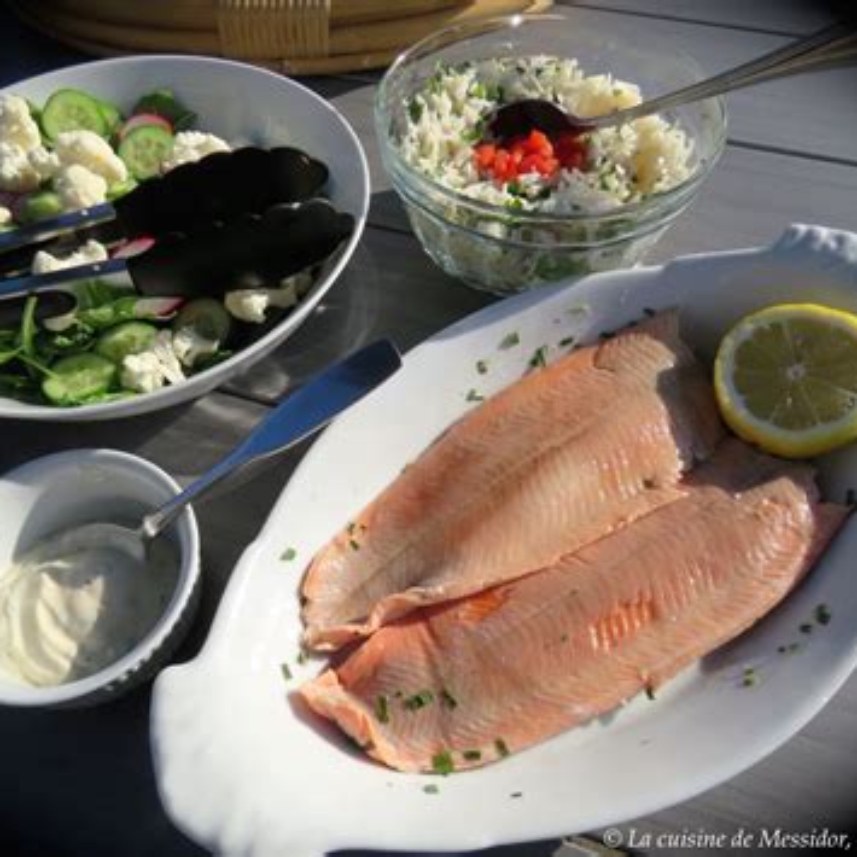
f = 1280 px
Operator: To pick up the glass bowl located at <534, 232>, how wide is it across? No need to be exact. Reply in plain English.
Robot: 6 inches wide.
Operator: Can you tell me which is farther away, the serving spoon in glass bowl located at <737, 78> or the small white sauce bowl located at <18, 532>? Reply in plain English.
Robot: The serving spoon in glass bowl is deeper.
Operator: If you stretched a string from the grilled salmon fillet located at <585, 624> straight to the small white sauce bowl located at <18, 532>, how long would it be? No need to be exact. Reply in plain English.
Robot: roughly 8 inches
Operator: Compute the depth of the glass bowl located at <534, 232> in camera coordinates. No need to be exact. Reply in plain English.
Robot: Estimated at 20 inches.
